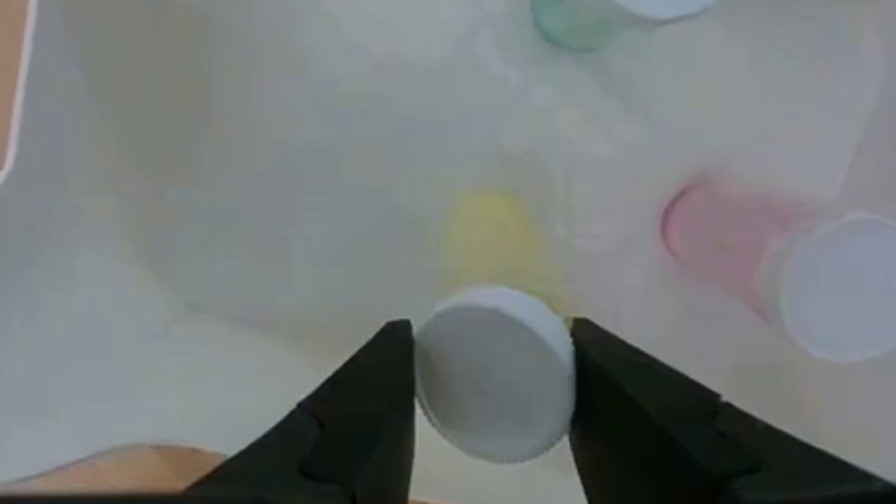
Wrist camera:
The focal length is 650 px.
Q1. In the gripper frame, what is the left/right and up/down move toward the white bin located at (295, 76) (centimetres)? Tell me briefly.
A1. Move 4.5 centimetres left and 3.8 centimetres up.

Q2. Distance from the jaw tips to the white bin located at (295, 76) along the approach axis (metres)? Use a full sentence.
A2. The white bin located at (295, 76) lies ahead of the gripper tips, along the gripper axis, by 0.073 metres.

